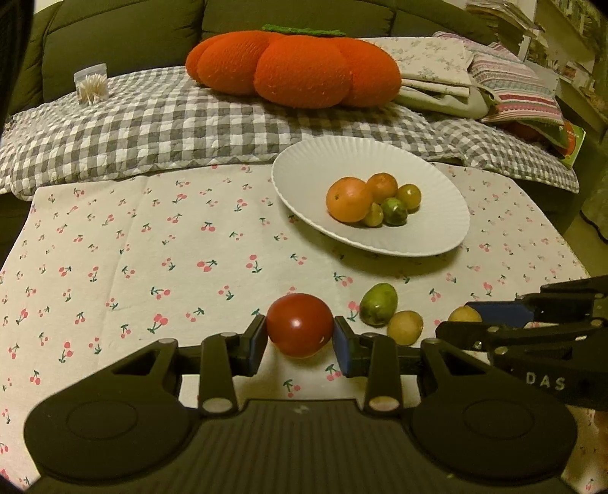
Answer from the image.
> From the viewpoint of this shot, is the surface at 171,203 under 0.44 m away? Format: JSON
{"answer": true}
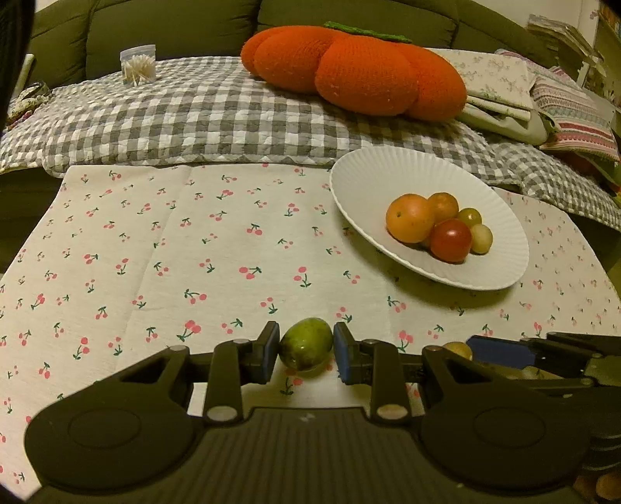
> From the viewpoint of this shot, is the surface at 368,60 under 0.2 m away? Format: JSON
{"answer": false}
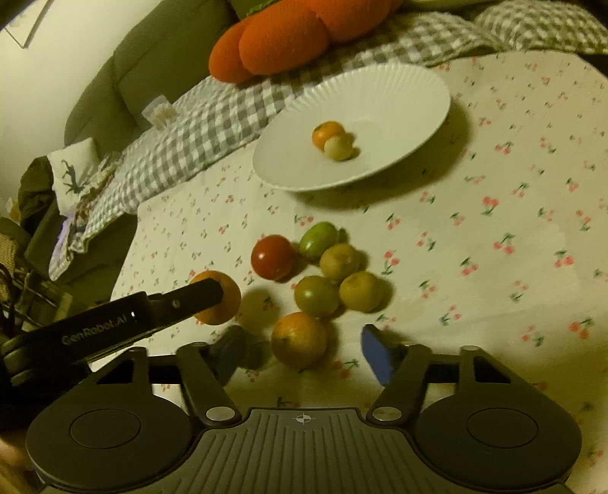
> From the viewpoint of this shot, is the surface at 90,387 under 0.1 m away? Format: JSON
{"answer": true}
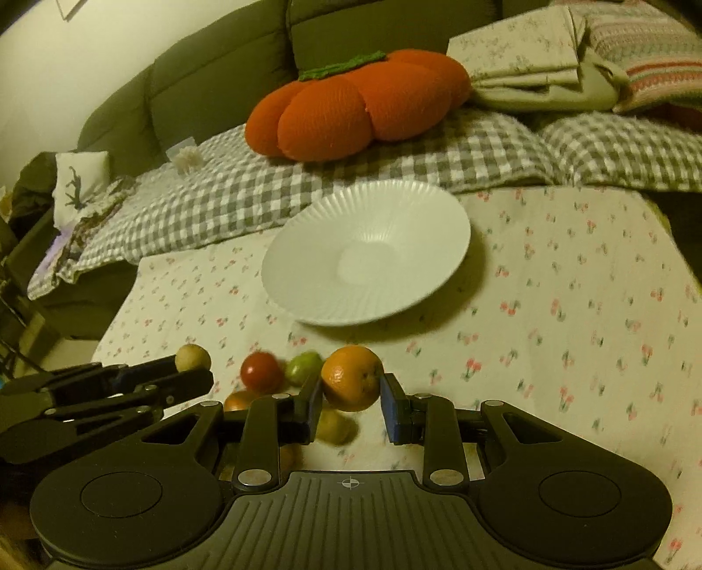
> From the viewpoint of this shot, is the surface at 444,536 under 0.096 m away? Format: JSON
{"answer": true}
